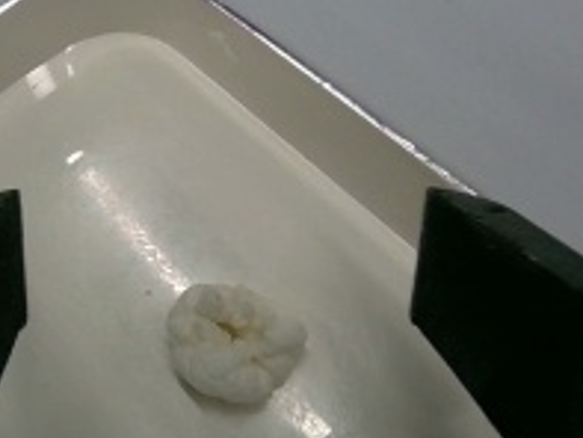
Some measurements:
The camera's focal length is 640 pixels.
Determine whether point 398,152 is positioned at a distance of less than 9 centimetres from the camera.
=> No.
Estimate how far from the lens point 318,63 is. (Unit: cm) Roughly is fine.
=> ~16 centimetres.
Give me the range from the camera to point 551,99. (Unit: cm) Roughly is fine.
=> ~16 centimetres.
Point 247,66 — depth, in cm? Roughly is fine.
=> ~15 centimetres.
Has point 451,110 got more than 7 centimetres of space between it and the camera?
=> Yes.
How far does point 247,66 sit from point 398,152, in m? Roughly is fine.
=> ~0.04 metres.
